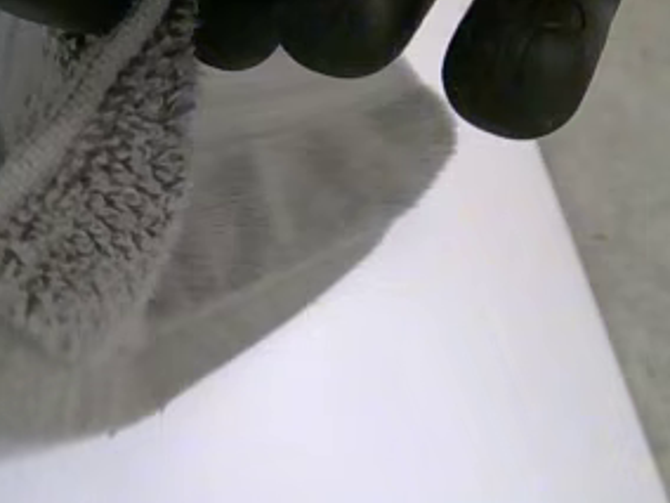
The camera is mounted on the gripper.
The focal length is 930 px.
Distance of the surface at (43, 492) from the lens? About 25.2 cm
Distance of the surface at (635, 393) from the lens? About 67.7 cm
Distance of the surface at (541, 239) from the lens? About 61.0 cm
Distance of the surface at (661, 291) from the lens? About 64.8 cm
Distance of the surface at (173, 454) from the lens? About 29.4 cm
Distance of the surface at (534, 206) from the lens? About 61.8 cm
